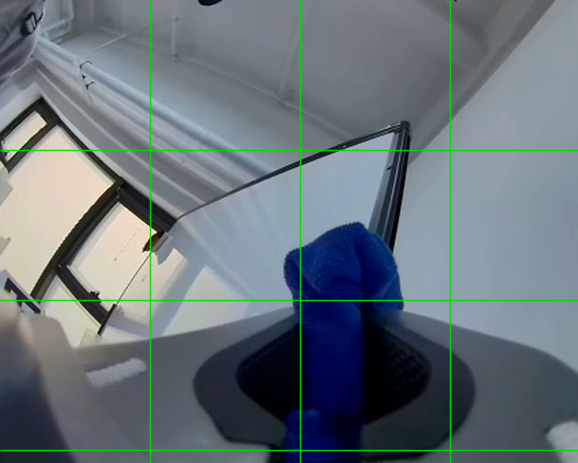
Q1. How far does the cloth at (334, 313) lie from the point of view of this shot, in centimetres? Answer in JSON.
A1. {"value_cm": 8.5}

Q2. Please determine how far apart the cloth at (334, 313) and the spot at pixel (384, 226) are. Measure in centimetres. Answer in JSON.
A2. {"value_cm": 9.8}

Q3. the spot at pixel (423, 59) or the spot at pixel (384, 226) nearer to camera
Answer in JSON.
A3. {"value": "spot at pixel (384, 226)"}

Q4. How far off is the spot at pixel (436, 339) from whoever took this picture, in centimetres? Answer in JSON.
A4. {"value_cm": 5.8}

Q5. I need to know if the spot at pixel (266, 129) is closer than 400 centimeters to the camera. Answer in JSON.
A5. {"value": true}

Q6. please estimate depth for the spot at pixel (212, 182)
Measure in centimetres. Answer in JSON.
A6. {"value_cm": 135.2}

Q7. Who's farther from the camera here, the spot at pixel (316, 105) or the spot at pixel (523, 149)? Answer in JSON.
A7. {"value": "spot at pixel (316, 105)"}

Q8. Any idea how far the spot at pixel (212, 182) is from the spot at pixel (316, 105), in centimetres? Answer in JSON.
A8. {"value_cm": 131.2}

